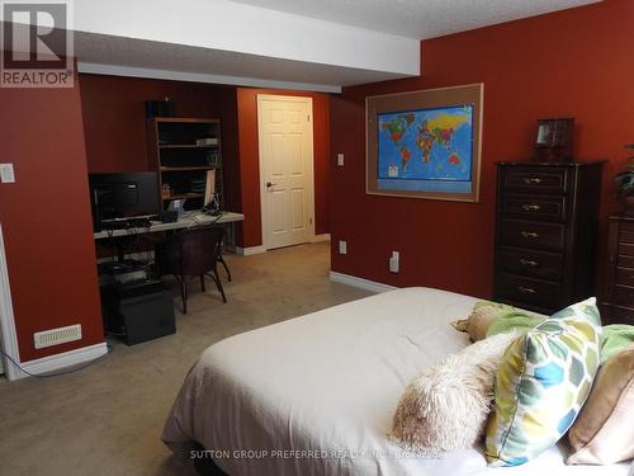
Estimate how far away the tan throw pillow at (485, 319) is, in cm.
193.4
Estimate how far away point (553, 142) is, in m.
3.049
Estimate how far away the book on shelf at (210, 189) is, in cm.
508.2
